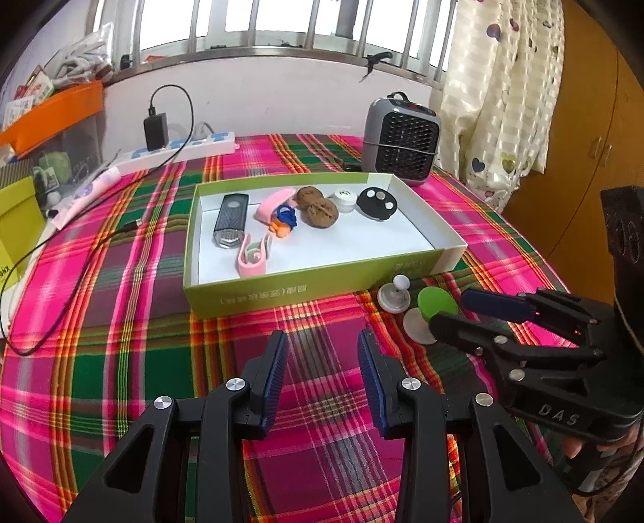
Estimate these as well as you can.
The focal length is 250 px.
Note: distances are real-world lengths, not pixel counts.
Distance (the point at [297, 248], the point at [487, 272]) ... 0.21 metres
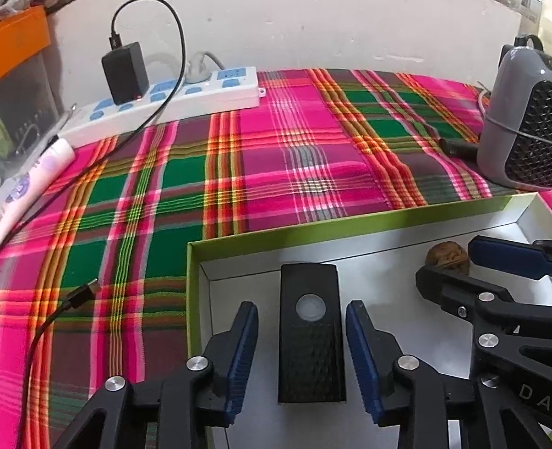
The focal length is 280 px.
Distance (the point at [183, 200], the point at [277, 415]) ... 0.15 metres
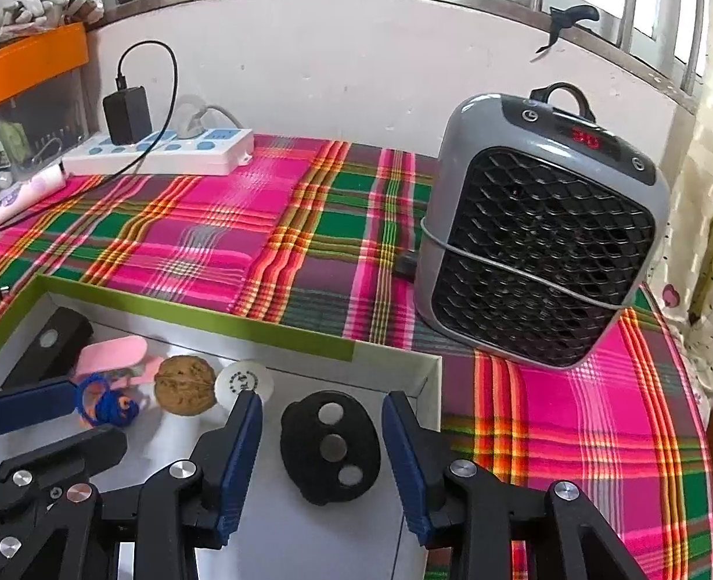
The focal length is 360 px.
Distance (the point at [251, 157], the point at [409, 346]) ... 0.27 metres
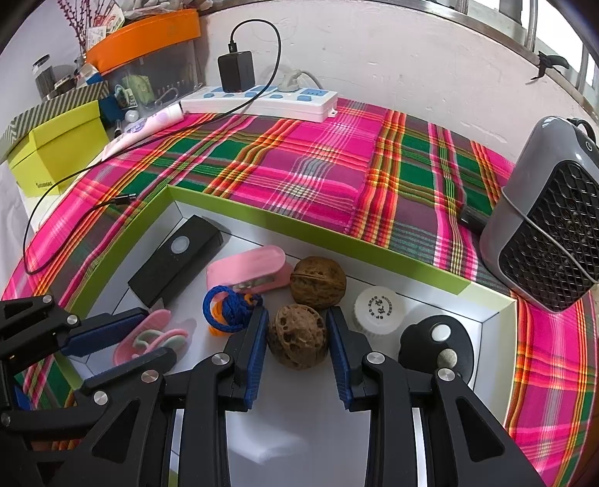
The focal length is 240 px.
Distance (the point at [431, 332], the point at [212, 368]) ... 0.10 metres
